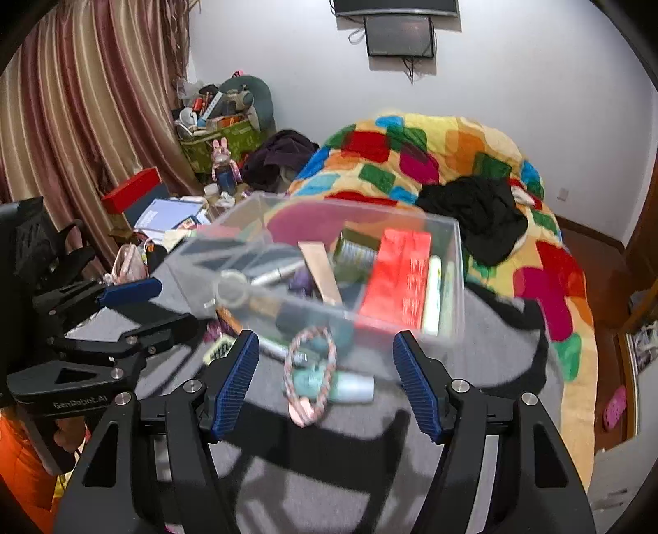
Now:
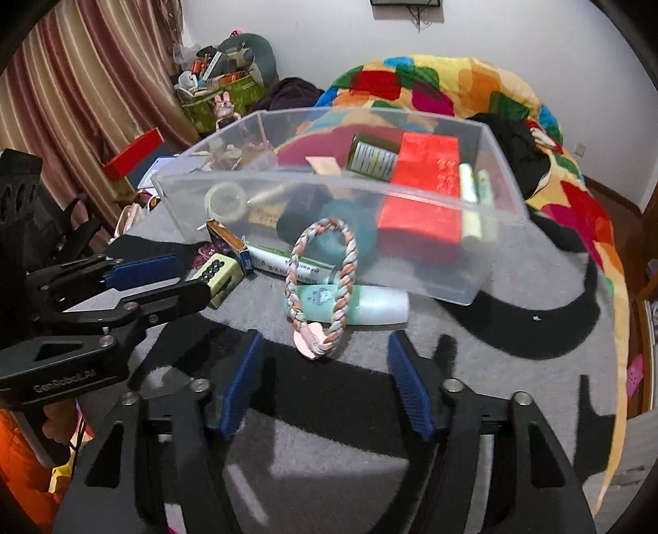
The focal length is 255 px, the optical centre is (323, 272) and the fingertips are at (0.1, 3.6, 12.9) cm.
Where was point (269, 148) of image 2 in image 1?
[266, 228]
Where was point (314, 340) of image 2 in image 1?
[303, 413]
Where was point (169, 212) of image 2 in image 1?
[178, 286]
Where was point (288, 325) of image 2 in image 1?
[284, 399]
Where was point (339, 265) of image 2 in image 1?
[324, 355]
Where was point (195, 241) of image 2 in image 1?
[203, 316]
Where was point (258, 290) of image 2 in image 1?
[260, 369]
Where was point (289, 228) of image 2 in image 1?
[285, 325]
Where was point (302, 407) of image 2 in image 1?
[295, 458]
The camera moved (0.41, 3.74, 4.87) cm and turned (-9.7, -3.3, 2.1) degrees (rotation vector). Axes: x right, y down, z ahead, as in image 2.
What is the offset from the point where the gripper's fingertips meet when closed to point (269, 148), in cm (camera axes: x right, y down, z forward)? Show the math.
Same point in image 1: (266, 228)
Lens distortion: too large to triangulate
Estimated depth: about 28.8 cm
Right of the camera: about -6.7 cm
Down from the camera: about -15.6 cm
From the fingertips = (right, down, depth) - fingertips = (-6.7, -15.6, 28.8) - (0.1, 3.6, 12.9) = (-6.8, -19.2, 15.9) cm
Between the fingers? no
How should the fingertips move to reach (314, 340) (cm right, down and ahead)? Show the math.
Same point in image 1: (303, 413)
Lens distortion: too large to triangulate
Estimated depth: about 12.7 cm
Right of the camera = (x - centre x) * depth / focal length = (314 - 323) * 12.7 / 255 = -0.4 cm
Down from the camera = (y - centre y) * depth / focal length = (340 - 272) * 12.7 / 255 = 3.4 cm
From the fingertips = (right, down, depth) - fingertips = (-0.4, 3.4, 12.7) - (0.1, 3.6, 12.9) = (-0.5, -0.2, -0.2) cm
Between the fingers? yes
